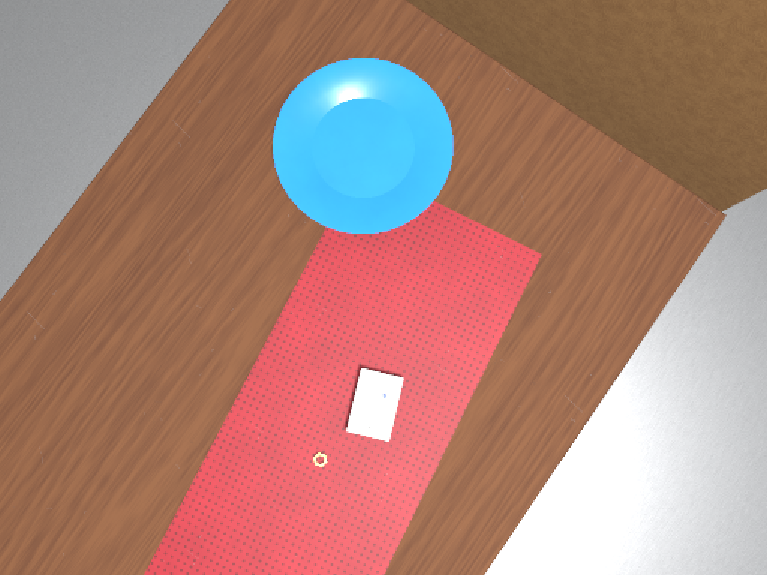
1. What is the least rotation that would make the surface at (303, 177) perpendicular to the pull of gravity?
roughly 14 deg
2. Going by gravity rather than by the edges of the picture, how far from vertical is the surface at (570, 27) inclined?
roughly 0 deg
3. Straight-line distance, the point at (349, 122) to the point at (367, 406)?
roughly 0.380 m
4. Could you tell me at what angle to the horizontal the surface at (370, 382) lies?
roughly 0 deg
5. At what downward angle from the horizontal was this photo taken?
roughly 83 deg
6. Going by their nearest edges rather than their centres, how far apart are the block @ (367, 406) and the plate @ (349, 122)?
roughly 0.175 m
